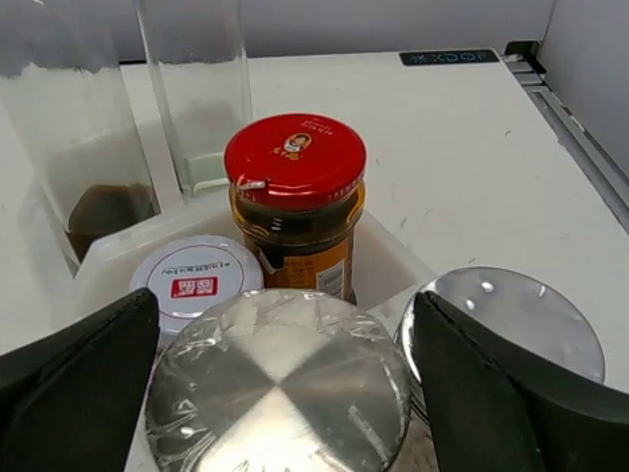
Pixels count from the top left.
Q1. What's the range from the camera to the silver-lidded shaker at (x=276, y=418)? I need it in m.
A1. The silver-lidded shaker at (x=276, y=418) sits about 0.119 m away.

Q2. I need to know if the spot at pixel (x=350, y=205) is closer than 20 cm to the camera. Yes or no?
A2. no

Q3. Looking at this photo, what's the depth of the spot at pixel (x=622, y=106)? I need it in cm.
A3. 50.2 cm from the camera.

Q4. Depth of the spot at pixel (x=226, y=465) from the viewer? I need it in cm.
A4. Depth: 11.1 cm.

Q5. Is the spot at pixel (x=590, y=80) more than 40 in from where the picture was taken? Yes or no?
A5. no

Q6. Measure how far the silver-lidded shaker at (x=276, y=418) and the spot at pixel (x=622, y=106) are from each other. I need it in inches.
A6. Around 20.3 in, point to point.

